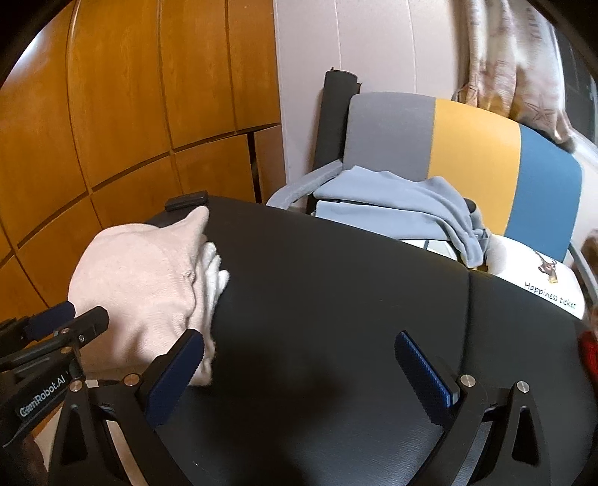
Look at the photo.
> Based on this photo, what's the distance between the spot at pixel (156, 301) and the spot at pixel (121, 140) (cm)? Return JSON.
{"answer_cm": 77.2}
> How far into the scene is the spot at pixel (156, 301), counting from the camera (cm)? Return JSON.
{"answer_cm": 22.5}
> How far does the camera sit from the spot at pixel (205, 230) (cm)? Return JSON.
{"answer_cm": 52.7}
